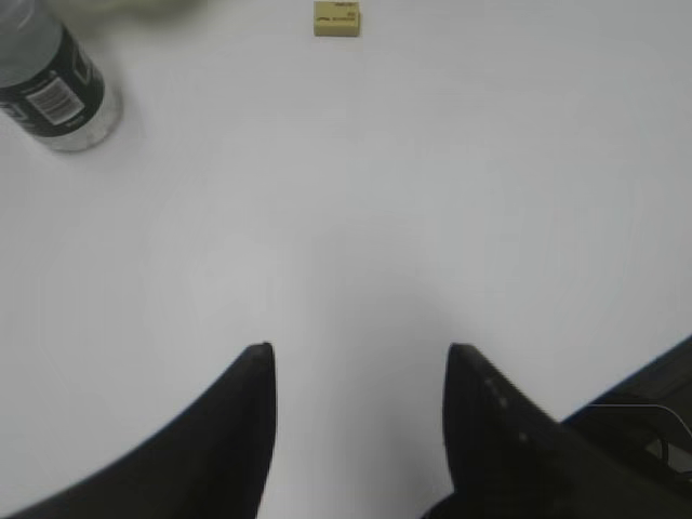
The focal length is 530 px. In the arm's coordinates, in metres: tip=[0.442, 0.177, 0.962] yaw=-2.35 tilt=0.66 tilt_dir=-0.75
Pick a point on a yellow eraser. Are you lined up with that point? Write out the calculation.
Yellow eraser: pixel (337, 18)
Spot straight below the gripper: (356, 391)
Offset right in the image ≈ -0.015 m
Offset up in the image ≈ 0.250 m
Image right, in the arm's axes = (cos(yaw), sin(yaw)) = (cos(-2.35), sin(-2.35)) = (-0.703, -0.711)
Image up, in the arm's axes = (-sin(yaw), cos(yaw)) = (0.711, -0.703)
Move = offset right × image right + offset up × image up = -0.015 × (-0.703, -0.711) + 0.250 × (0.711, -0.703) = (0.188, -0.165) m
Target = tip + move = (0.442, 0.177) + (0.188, -0.165) = (0.630, 0.012) m
Distance to move = √(0.188² + (-0.165)²) = 0.250 m
Lined up (within 0.02 m)? 0.250 ≥ 0.02, so no
